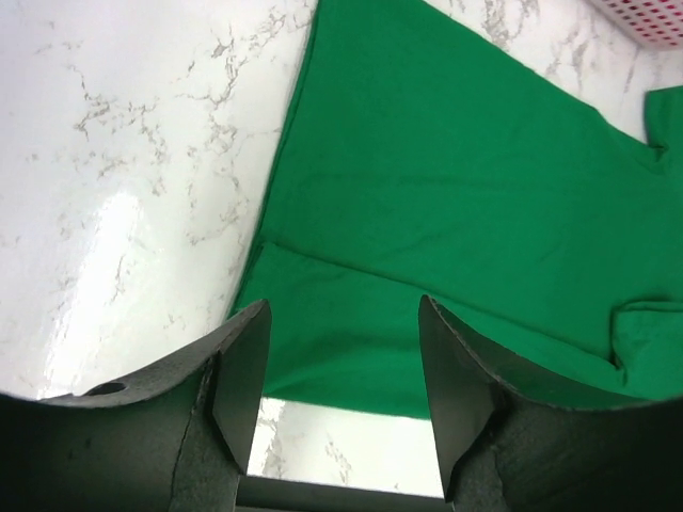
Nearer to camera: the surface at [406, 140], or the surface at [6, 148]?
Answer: The surface at [6, 148] is closest.
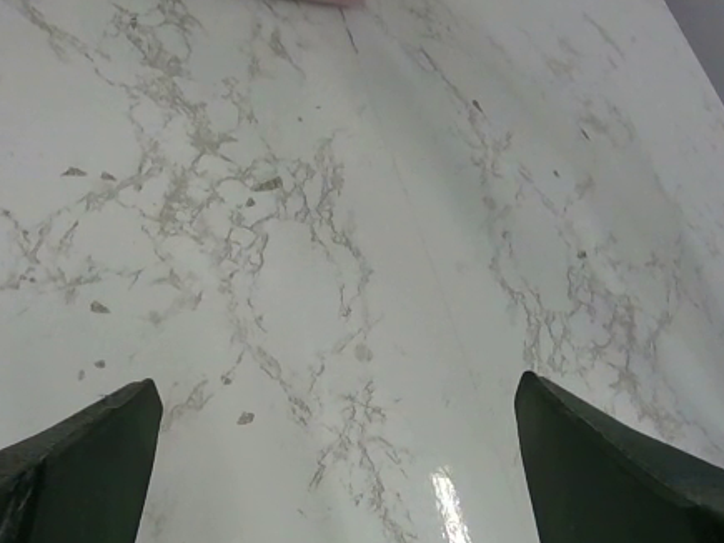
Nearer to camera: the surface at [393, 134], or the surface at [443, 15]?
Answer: The surface at [393, 134] is closest.
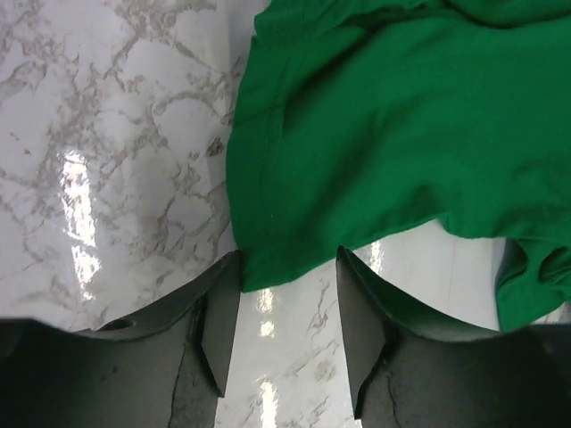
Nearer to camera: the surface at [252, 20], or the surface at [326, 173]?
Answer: The surface at [252, 20] is closest.
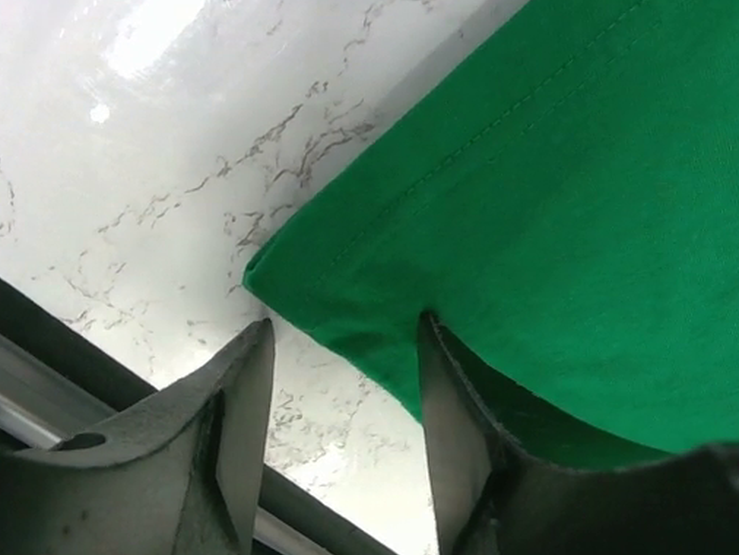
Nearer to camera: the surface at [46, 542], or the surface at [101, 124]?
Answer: The surface at [46, 542] is closest.
